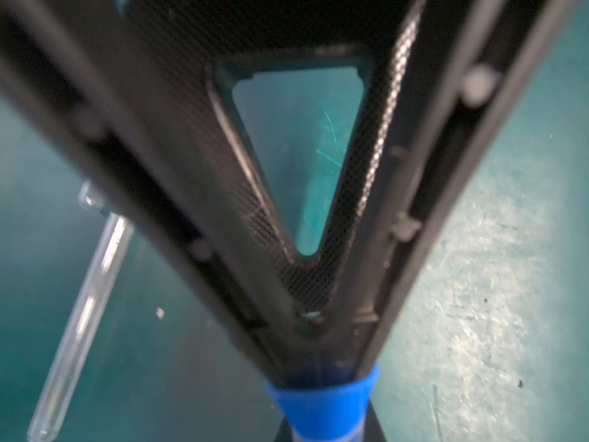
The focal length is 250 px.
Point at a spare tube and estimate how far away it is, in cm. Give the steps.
Pixel: (83, 305)
Endpoints: (66, 326), (94, 336)
Size in pixels = √((94 − 66)² + (336 − 326)²) = 30 px
Physical size ≈ 2.2 cm
Distance = focal length × physical size / size in pixels = 250 × 2.2 / 30 = 18.3 cm
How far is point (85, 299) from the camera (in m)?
0.18
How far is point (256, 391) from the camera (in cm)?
15.3
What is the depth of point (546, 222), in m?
0.14
